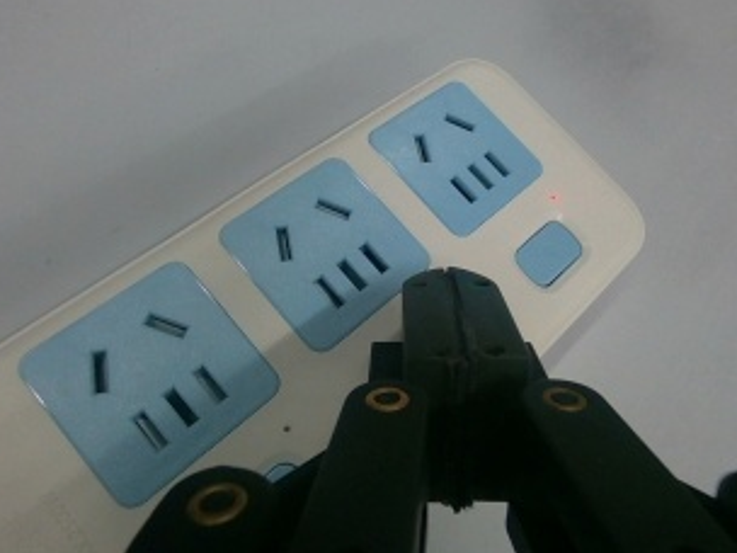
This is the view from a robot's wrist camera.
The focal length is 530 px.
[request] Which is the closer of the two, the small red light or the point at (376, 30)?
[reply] It's the small red light.
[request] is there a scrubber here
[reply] No.
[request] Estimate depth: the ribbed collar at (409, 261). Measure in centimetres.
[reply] I don't see any ribbed collar in this image.
